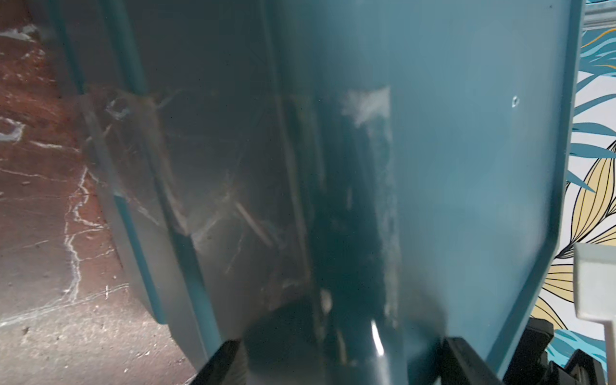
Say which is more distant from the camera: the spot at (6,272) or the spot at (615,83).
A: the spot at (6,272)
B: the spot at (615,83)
B
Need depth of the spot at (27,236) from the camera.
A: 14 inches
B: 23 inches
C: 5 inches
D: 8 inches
D
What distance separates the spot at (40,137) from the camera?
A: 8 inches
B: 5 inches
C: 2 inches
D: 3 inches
A
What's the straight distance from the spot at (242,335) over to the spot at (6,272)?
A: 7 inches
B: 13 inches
A
